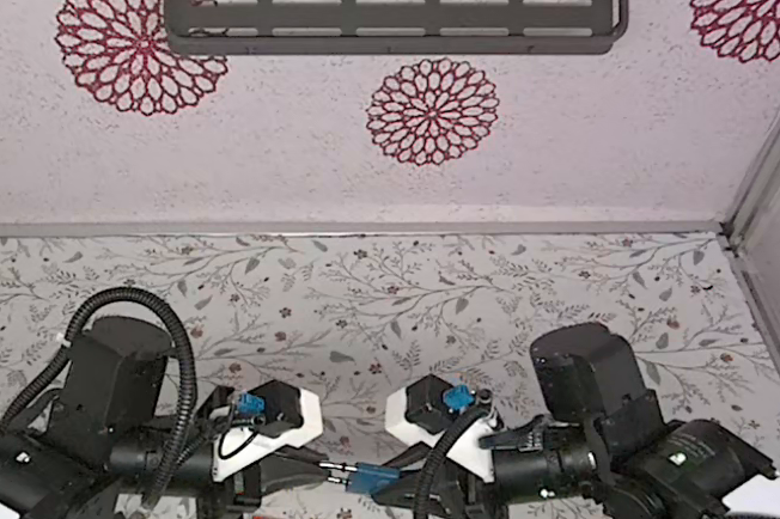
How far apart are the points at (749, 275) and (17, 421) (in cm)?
107.3
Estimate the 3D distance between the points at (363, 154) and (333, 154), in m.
0.04
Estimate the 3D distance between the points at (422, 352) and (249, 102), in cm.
38.3
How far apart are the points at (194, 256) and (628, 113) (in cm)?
59.8
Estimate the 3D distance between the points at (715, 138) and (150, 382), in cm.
92.1
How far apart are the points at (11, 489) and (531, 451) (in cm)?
36.3
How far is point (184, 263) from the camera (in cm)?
120.5
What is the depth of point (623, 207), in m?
1.27
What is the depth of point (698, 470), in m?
0.56
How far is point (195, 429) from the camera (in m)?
0.66
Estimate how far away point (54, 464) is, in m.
0.57
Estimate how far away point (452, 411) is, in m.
0.62
